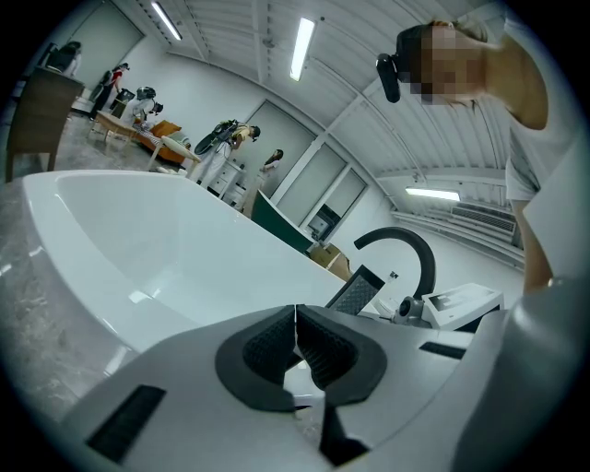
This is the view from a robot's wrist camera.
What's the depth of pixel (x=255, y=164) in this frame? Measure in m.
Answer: 3.02 meters
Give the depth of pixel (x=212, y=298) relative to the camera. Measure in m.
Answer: 0.72 meters
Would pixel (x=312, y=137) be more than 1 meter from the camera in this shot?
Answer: Yes
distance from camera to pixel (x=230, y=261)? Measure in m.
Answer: 0.76 meters
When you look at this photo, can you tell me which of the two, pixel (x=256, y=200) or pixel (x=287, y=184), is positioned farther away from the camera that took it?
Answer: Pixel (x=287, y=184)
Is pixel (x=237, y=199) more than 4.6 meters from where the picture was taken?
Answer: No
